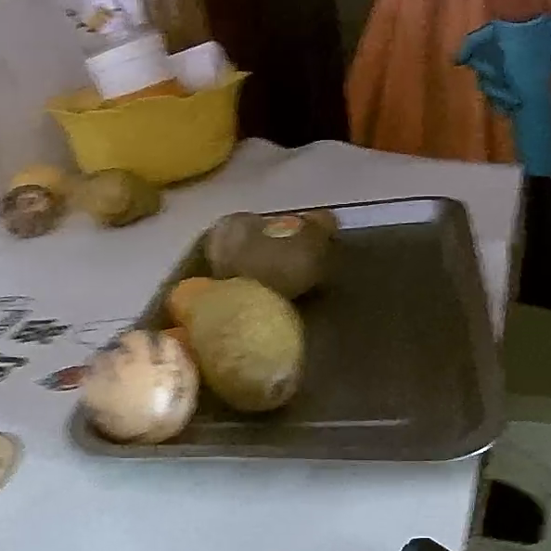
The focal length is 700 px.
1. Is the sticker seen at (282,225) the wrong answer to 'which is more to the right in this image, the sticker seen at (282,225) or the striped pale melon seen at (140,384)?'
no
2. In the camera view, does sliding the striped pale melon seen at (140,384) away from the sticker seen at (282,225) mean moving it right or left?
left
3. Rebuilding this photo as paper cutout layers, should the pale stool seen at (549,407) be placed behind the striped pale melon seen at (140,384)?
yes
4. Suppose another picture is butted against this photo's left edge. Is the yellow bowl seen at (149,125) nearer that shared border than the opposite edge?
yes
